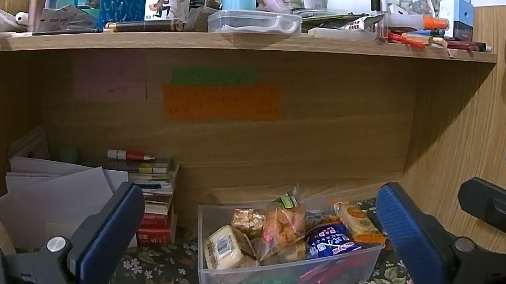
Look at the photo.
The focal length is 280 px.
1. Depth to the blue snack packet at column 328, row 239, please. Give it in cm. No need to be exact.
Somewhere near 36 centimeters.
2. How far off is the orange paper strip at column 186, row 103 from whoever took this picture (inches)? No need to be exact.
It's roughly 19 inches from the lens.
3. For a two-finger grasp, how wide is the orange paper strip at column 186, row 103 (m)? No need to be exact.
I'd estimate 0.06 meters.
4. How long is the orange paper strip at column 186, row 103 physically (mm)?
Probably 209 millimeters.
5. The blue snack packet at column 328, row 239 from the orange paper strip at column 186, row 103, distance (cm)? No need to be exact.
I get 32 centimeters.
